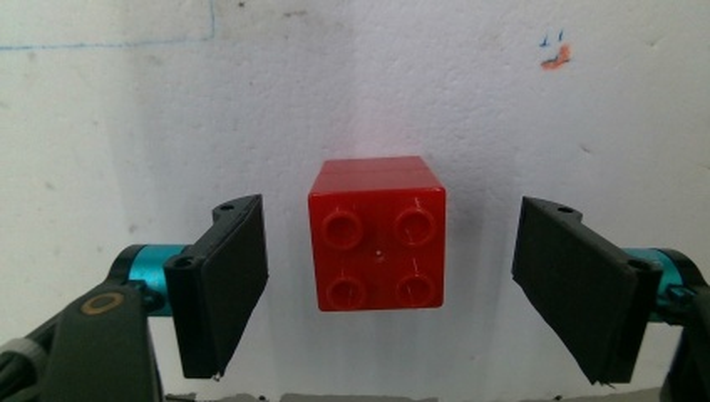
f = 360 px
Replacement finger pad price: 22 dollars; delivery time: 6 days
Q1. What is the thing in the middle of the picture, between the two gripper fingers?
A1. A toy building block

Q2. Which one is closer up, the red block at (377, 233) or the spot at (231, 386)?
A2. red block at (377, 233)

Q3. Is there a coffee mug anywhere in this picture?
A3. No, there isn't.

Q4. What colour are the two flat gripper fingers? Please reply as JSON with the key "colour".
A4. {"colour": "black"}

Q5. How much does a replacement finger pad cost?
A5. 22 dollars

